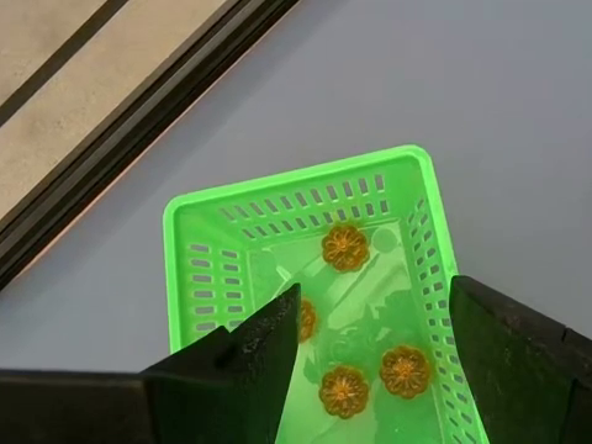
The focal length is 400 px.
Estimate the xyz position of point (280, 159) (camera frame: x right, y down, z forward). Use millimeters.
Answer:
(-8, -36, 231)

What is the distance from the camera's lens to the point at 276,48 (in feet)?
0.816

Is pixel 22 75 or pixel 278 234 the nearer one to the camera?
pixel 278 234

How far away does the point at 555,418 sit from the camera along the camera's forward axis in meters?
0.057

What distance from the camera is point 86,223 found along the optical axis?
256mm

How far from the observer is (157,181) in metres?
0.249

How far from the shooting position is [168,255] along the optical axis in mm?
171

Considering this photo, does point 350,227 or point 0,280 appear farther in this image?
point 0,280

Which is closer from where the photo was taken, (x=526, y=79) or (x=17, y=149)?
(x=526, y=79)

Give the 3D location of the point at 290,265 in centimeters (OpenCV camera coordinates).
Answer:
(-0.2, 2.3, 21.2)

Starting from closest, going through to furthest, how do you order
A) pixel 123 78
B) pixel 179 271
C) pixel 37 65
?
1. pixel 179 271
2. pixel 123 78
3. pixel 37 65

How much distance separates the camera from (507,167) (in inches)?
7.76

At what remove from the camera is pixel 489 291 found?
0.088 metres

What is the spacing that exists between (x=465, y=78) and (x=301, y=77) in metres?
0.094

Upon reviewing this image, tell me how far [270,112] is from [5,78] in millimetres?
1639

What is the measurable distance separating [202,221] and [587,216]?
18.4 cm

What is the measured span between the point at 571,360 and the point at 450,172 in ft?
0.525

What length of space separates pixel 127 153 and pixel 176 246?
0.364 feet

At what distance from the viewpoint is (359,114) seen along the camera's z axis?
8.86 inches

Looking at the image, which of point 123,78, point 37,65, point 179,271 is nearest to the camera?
point 179,271

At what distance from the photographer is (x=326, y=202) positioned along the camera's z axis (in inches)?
7.12

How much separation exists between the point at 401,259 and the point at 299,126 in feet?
0.319

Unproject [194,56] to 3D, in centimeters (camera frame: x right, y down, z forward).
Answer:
(-6.1, -10.0, 24.5)
